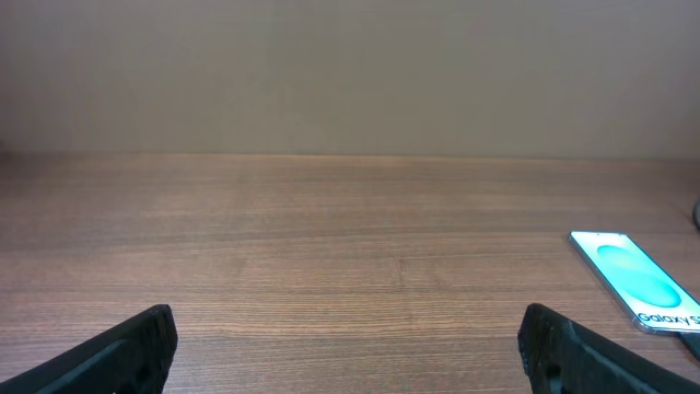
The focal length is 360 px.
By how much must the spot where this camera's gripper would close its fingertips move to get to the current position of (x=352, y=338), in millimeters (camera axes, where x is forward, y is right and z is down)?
(201, 3, 84)

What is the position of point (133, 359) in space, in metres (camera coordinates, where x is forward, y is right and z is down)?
(0.077, -0.047, 0.035)

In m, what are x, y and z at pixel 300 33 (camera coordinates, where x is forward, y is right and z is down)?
(0.531, -0.076, -0.248)

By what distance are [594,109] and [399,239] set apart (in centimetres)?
46.0

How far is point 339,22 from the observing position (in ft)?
1.723

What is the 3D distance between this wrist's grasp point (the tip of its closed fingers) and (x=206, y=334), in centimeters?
24.6

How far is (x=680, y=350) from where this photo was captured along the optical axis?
29.7cm

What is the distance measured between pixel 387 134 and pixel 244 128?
24.5 centimetres

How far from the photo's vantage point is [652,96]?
60.4cm

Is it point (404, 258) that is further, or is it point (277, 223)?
point (277, 223)

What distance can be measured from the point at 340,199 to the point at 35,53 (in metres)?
0.511

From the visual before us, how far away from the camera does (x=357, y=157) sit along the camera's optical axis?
2.049 feet

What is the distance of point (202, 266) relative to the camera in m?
0.367

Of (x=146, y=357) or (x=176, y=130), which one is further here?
(x=176, y=130)

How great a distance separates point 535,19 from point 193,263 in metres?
0.584

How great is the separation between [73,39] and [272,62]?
29.3 cm

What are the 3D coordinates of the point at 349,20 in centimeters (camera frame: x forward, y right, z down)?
(52.4, -0.2, -26.4)

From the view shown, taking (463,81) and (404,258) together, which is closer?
(404,258)

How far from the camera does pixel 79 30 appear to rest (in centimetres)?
51.5

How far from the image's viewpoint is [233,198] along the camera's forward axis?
488 mm

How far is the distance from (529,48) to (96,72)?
0.679m

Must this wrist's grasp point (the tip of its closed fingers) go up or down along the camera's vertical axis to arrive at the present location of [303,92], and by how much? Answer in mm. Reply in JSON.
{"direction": "up", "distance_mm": 205}

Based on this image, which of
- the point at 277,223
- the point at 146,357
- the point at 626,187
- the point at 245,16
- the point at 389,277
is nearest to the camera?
the point at 146,357

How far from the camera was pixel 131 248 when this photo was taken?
1.271ft

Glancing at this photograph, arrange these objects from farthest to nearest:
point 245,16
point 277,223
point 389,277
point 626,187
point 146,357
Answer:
point 626,187 → point 245,16 → point 277,223 → point 389,277 → point 146,357

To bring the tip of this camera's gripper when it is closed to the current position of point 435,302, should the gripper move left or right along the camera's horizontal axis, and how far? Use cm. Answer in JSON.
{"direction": "right", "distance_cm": 8.1}

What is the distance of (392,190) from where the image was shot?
20.53 inches
